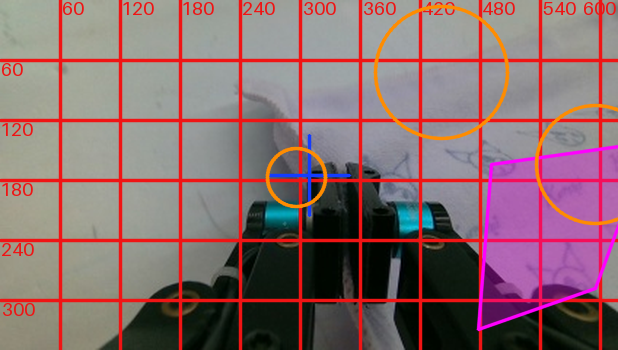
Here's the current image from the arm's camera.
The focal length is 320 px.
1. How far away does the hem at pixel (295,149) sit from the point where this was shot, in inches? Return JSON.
{"value_in": 5.6}
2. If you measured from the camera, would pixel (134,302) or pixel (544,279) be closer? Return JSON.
{"value": "pixel (134,302)"}
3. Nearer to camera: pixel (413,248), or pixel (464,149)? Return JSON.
{"value": "pixel (413,248)"}
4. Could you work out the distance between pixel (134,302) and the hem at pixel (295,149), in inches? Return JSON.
{"value_in": 3.4}
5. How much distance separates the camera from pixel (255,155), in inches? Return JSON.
{"value_in": 6.1}
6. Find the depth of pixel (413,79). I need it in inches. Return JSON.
{"value_in": 7.9}
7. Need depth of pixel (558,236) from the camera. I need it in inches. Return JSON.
{"value_in": 6.0}
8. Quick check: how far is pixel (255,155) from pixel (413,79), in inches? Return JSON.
{"value_in": 4.5}
